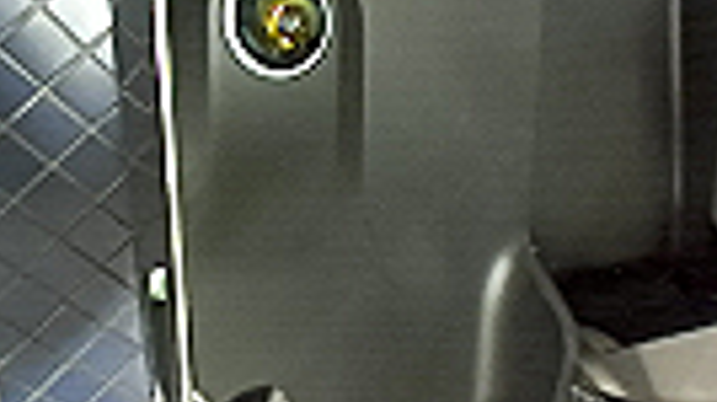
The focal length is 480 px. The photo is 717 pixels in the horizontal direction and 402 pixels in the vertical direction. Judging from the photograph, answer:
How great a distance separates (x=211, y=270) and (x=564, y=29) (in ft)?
0.967

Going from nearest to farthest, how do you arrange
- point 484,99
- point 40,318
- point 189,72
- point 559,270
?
point 189,72
point 484,99
point 559,270
point 40,318

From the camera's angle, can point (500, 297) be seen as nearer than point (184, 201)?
No

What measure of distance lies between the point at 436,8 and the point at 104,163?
365 mm

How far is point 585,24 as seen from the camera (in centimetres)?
36.2

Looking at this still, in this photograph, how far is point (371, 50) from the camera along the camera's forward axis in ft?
0.821

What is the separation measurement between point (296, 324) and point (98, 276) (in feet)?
1.103

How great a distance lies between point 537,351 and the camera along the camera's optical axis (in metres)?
0.301

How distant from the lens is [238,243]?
24.4 cm

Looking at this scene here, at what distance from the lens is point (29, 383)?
0.499 m

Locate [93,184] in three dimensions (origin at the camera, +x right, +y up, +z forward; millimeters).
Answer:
(-265, 16, 470)

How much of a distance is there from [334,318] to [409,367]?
64 millimetres

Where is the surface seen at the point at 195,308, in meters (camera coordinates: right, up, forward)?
(-0.084, -0.055, 0.241)

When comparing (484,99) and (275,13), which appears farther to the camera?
(484,99)

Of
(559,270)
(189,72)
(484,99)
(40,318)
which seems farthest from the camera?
(40,318)

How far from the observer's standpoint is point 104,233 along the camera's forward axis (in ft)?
1.593

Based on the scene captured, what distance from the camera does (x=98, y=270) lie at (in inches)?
19.46

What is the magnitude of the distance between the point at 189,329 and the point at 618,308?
1.018 feet

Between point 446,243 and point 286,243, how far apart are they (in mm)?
100

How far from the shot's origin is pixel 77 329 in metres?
0.503

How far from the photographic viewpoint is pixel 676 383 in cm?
26.8

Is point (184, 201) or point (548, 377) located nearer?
point (184, 201)

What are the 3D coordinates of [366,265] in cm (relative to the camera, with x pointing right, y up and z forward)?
(0.4, -3.7, 27.5)
